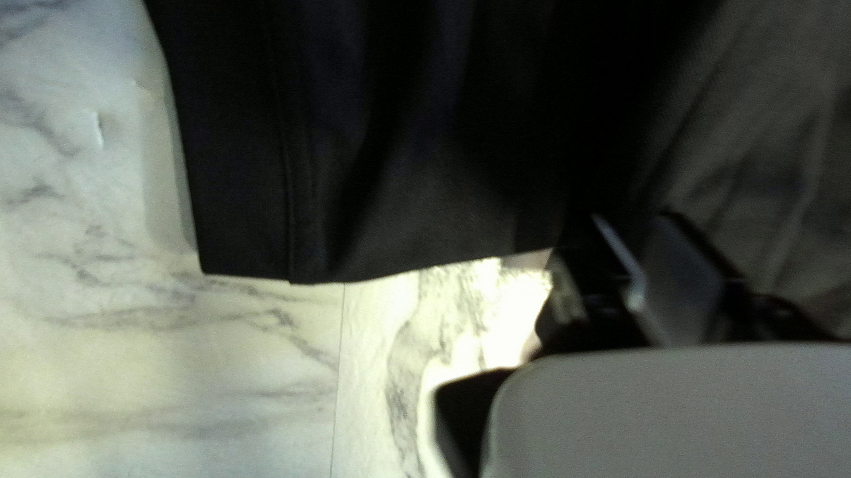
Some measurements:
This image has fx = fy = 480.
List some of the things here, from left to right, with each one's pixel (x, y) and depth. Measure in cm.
1. black fabric garment: [323, 140]; 14.3 cm
2. black fabric garment: [741, 128]; 15.8 cm

